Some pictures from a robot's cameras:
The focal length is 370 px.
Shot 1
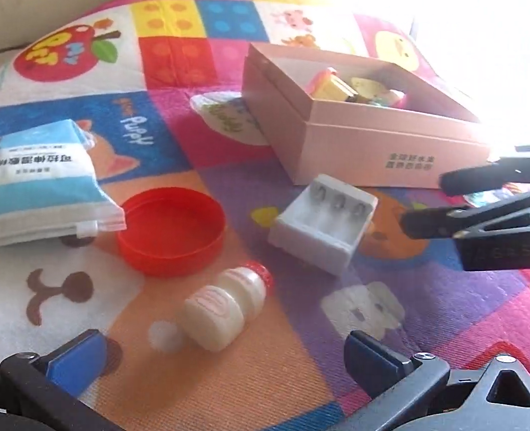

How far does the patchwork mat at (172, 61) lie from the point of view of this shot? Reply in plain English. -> About 43.7cm.
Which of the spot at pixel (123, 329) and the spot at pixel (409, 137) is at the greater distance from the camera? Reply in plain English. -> The spot at pixel (409, 137).
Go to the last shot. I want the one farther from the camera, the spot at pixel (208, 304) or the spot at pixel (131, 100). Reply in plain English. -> My answer is the spot at pixel (131, 100).
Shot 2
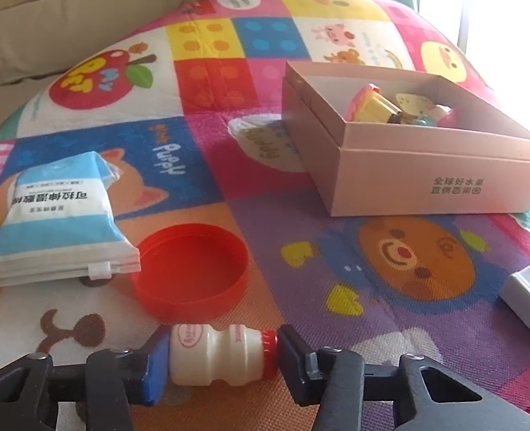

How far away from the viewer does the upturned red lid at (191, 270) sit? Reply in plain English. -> 19.8cm from the camera.
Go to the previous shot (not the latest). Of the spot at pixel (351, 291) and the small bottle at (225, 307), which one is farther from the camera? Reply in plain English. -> I think the spot at pixel (351, 291).
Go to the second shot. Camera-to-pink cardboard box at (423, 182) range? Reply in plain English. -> 24.3cm from the camera.
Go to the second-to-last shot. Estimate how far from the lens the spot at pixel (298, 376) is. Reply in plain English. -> The camera is 15.3cm from the spot at pixel (298, 376).
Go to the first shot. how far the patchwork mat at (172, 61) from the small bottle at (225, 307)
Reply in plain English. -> Roughly 38.4cm.
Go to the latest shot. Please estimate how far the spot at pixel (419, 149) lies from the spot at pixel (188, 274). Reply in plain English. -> Approximately 16.4cm.
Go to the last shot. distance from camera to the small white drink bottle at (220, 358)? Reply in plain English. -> Roughly 12.6cm from the viewpoint.
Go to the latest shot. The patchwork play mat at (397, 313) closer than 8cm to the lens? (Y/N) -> N
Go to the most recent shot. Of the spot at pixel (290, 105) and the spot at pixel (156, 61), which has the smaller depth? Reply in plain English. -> It looks like the spot at pixel (290, 105) is nearer.
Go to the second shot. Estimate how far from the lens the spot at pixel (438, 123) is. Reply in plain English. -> Depth: 33.0cm.
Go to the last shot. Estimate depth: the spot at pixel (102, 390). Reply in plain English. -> It's about 7.2cm away.
